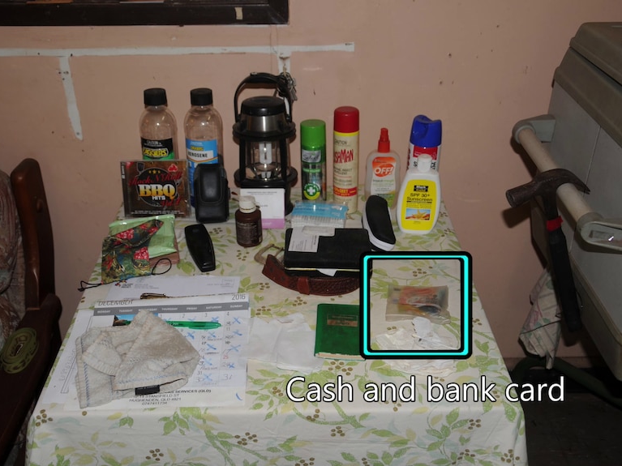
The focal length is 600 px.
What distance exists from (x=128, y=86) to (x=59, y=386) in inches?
31.5

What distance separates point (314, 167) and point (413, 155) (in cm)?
22

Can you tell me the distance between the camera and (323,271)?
109 cm

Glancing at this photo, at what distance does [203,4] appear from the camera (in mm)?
1343

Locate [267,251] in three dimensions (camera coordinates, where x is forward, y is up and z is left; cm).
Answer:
(123, -4, 9)

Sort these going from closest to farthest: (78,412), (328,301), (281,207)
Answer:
(78,412)
(328,301)
(281,207)

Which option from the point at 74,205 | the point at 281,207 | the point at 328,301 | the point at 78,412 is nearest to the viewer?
the point at 78,412

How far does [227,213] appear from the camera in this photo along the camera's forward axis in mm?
1327

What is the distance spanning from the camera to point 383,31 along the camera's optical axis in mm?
1397

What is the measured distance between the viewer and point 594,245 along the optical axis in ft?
3.63

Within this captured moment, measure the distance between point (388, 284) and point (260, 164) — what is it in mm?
426

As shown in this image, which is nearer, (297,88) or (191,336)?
(191,336)

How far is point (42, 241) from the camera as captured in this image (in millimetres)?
1500

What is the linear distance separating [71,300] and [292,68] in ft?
3.04

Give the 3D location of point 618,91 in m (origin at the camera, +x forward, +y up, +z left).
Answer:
(1.05, 0.24, -0.53)

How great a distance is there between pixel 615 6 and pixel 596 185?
0.54 m

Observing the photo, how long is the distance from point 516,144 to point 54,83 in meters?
1.15

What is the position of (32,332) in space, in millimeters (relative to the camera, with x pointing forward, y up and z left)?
(1263, -210, 586)

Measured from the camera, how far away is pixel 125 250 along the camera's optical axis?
115 cm

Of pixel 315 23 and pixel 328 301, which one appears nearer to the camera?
pixel 328 301

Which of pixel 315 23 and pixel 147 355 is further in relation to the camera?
pixel 315 23

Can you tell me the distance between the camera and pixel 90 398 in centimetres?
86

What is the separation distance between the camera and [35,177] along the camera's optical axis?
1487mm
